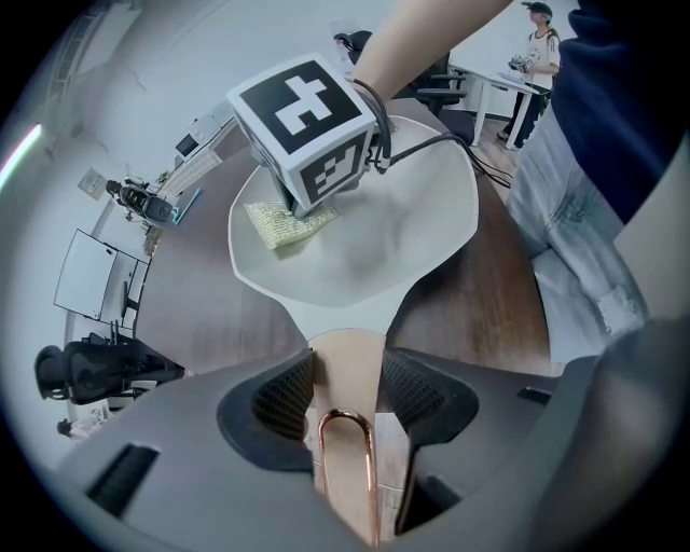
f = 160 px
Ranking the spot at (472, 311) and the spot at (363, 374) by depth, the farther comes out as the spot at (472, 311).
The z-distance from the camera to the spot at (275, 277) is 18.6 cm.
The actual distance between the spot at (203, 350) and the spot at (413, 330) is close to 38.8 cm.
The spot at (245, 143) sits 171.8 cm from the camera.
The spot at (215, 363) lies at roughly 23.4 cm from the camera.
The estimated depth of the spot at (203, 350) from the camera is 24.9 cm.
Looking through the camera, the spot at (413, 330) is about 18.4 cm away.
